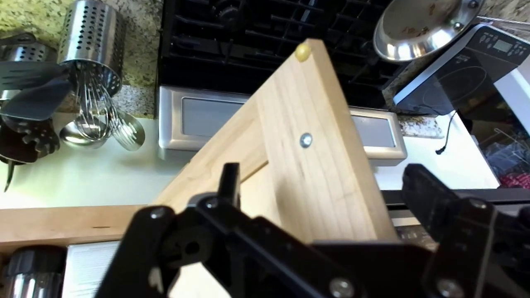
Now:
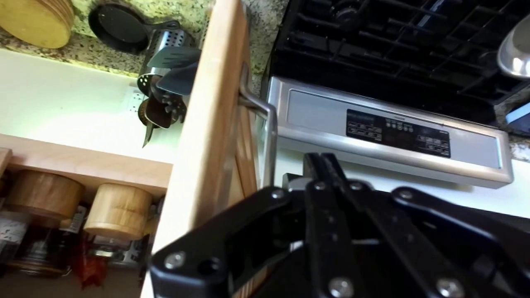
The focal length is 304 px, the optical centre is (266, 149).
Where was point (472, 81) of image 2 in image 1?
[359, 70]
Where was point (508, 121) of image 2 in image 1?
[395, 102]
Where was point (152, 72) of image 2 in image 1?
[4, 96]
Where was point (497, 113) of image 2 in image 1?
[386, 97]
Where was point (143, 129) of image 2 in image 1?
[5, 169]
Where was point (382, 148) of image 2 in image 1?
hidden
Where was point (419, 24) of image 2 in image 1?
[302, 19]
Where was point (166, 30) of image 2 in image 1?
[19, 46]
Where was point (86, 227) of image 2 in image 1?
out of view
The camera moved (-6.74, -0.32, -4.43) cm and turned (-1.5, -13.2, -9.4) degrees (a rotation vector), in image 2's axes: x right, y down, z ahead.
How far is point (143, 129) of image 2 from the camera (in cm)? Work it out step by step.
In image 1: (5, 169)
Lens distortion: small
With the camera's turn undone = (5, 169) rotated by (1.5, 13.2, 9.4) degrees = (109, 127)
Disparity in x = 109 - 143 = -34 px
Pixels from centre = 109 - 266 = -157 px
Depth = (focal length * move right - pixels from centre * move ahead) / disparity = (304 * (-6.74) - (-157) * (-4.43)) / (-34) = (-2048.96 - 695.51) / (-34) = -2744.47 / (-34) = 80.7 cm
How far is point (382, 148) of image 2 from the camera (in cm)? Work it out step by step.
In image 1: hidden, so can't triangulate
Depth by eye ~ 80.3 cm
